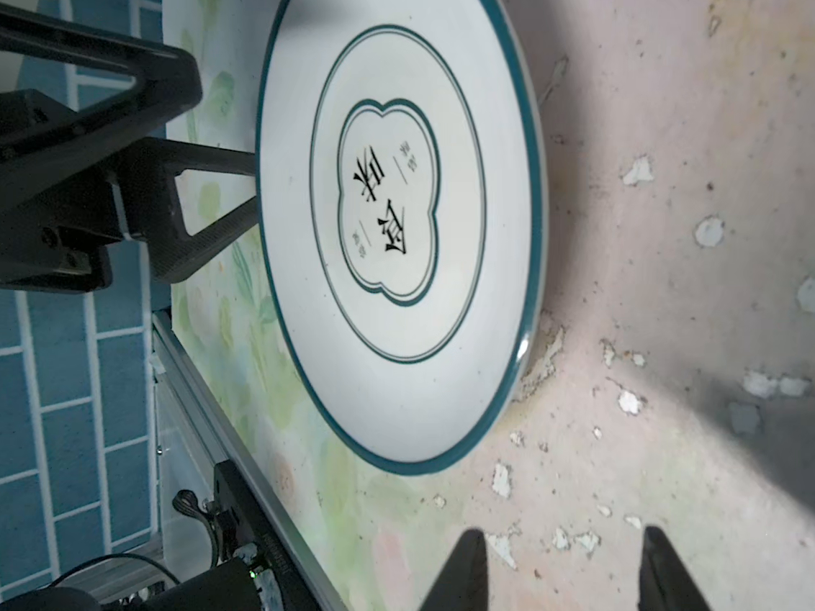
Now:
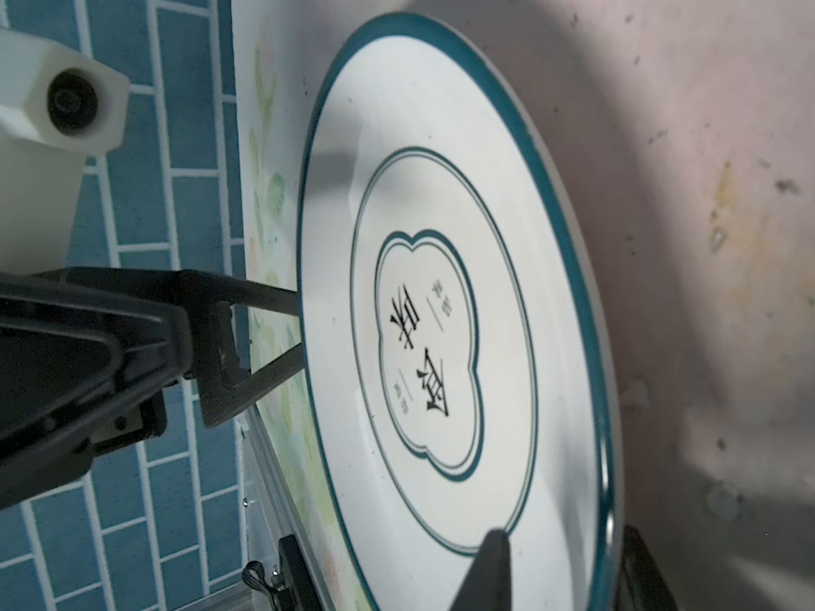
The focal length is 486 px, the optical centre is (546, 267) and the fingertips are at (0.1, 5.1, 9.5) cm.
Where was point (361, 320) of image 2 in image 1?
[320, 178]
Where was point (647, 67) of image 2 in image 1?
out of view
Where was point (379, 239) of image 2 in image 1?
[346, 106]
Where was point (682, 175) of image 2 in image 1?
out of view
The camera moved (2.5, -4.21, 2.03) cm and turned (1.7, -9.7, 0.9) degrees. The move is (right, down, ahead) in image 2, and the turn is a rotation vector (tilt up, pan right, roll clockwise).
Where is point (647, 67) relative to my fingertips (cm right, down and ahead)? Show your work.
Same point in image 1: out of view, so can't triangulate
Depth by eye ≈ 8.5 cm
Right of the camera ≈ 1.8 cm
Down from the camera ≈ -3.3 cm
From the fingertips = (right, down, depth) − fingertips = (1.8, -3.3, 8.5) − (0.1, 5.1, 9.5) = (1.7, -8.4, -1.0) cm
Between the fingers? no
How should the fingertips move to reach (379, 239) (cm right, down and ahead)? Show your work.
Same point in image 1: (346, 106)
Lens distortion: small, but non-square pixels can throw off triangulation
Depth by eye ≈ 16.3 cm
Right of the camera = (x − centre x) × depth ÷ focal length = (379 − 546) × 16.3 ÷ 486 = -5.6 cm
Down from the camera = (y − centre y) × depth ÷ focal length = (239 − 267) × 16.3 ÷ 486 = -0.9 cm
From the fingertips = (right, down, depth) − fingertips = (-5.6, -0.9, 16.3) − (0.1, 5.1, 9.5) = (-5.7, -6.0, 6.8) cm
Between the fingers? no
